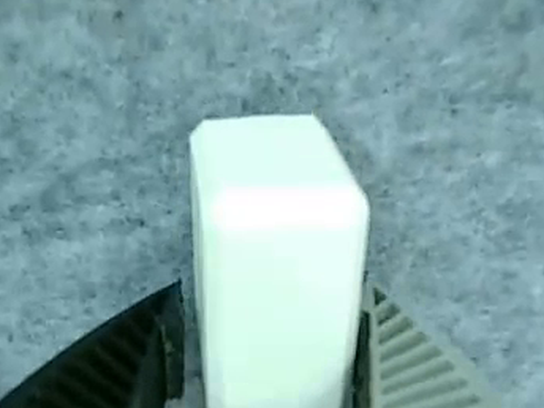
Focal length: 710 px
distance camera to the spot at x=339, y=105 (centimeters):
11.4
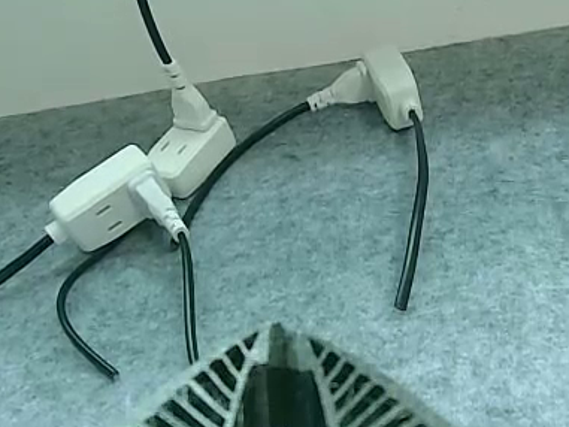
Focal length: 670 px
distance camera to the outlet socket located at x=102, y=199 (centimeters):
31.4
